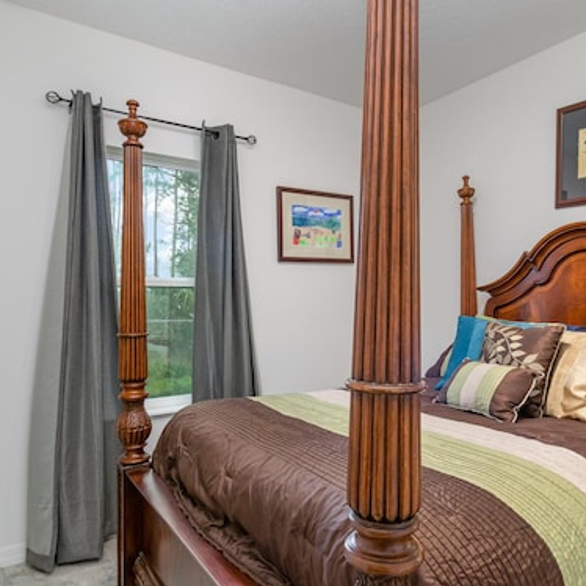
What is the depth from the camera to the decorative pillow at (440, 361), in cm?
286.9
